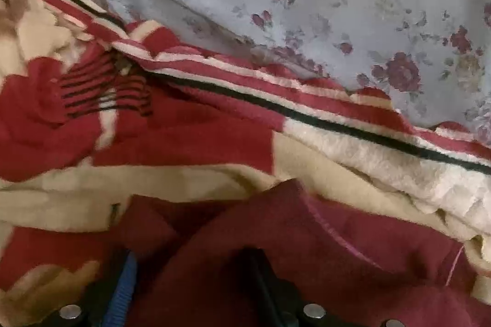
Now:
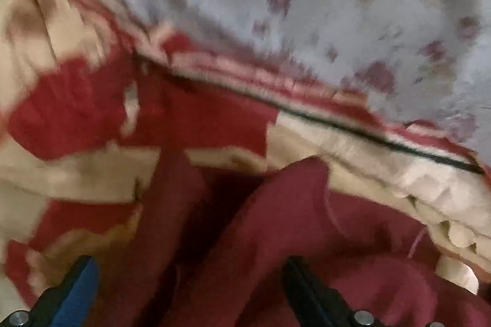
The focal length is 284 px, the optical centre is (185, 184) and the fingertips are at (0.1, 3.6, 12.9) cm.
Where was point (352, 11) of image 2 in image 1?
out of view
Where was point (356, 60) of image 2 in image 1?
[374, 53]
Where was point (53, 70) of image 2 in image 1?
[19, 75]
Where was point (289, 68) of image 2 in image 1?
[296, 66]
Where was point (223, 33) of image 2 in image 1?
[217, 28]
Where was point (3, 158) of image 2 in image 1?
out of view
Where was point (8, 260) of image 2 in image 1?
out of view
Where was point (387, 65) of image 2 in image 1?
[409, 59]
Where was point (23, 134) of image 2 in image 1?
out of view
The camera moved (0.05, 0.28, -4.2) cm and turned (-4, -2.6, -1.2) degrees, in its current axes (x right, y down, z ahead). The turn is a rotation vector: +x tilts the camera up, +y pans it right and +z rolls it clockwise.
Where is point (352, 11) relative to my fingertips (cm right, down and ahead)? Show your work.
Same point in image 1: out of view, so can't triangulate
Depth by eye ≈ 14.5 cm
Right of the camera ≈ 11.6 cm
Down from the camera ≈ -12.0 cm
From the fingertips = (right, down, depth) − fingertips = (11.6, -12.0, 14.5) − (0.1, 3.6, 12.9) = (11.5, -15.6, 1.6) cm
Between the fingers? no
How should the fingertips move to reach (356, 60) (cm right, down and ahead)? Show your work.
Same point in image 1: (374, 53)
Lens distortion: too large to triangulate
Depth by eye ≈ 16.4 cm
Right of the camera ≈ 12.4 cm
Down from the camera ≈ -9.0 cm
From the fingertips = (right, down, depth) − fingertips = (12.4, -9.0, 16.4) − (0.1, 3.6, 12.9) = (12.3, -12.6, 3.5) cm
Between the fingers? no
